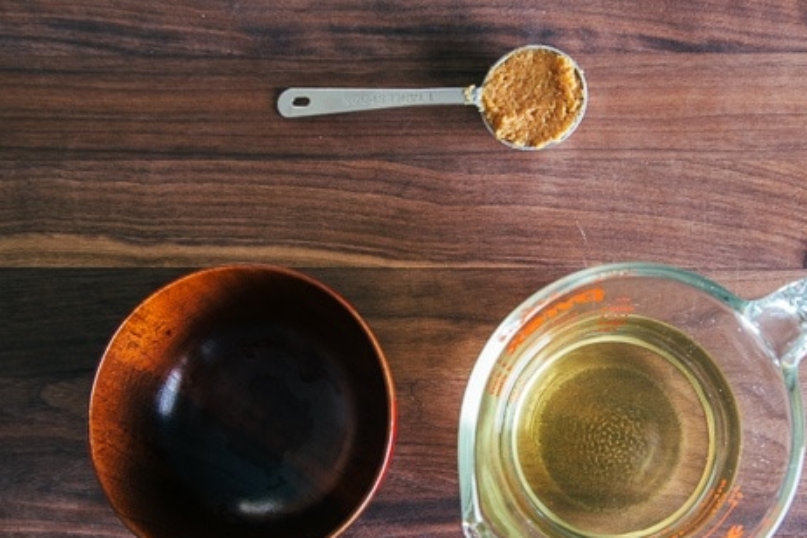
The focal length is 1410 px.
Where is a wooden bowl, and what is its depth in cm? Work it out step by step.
Pixel: (240, 416)
Edges: (121, 517), (358, 318)
Apparent size = √((358 − 121)² + (517 − 318)²) = 309 px
Real size ≈ 11.7 cm
Depth = focal length × real size ÷ apparent size = 1410 × 11.7 ÷ 309 = 53.4 cm
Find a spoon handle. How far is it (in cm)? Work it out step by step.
Pixel: (365, 100)
Edges: (278, 103), (474, 95)
Apparent size = √((474 − 278)² + (103 − 95)²) = 196 px
Real size ≈ 7.3 cm
Depth = focal length × real size ÷ apparent size = 1410 × 7.3 ÷ 196 = 52.5 cm
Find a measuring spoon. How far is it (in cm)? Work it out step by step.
Pixel: (481, 96)
Edges: (278, 103), (586, 96)
Apparent size = √((586 − 278)² + (103 − 96)²) = 308 px
Real size ≈ 11.5 cm
Depth = focal length × real size ÷ apparent size = 1410 × 11.5 ÷ 308 = 52.6 cm
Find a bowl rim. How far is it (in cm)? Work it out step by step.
Pixel: (385, 381)
Edges: (88, 420), (395, 406)
Apparent size = √((395 − 88)² + (420 − 406)²) = 307 px
Real size ≈ 10.8 cm
Depth = focal length × real size ÷ apparent size = 1410 × 10.8 ÷ 307 = 49.6 cm
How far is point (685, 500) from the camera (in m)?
0.523
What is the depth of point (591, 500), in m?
0.525
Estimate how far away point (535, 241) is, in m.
0.533
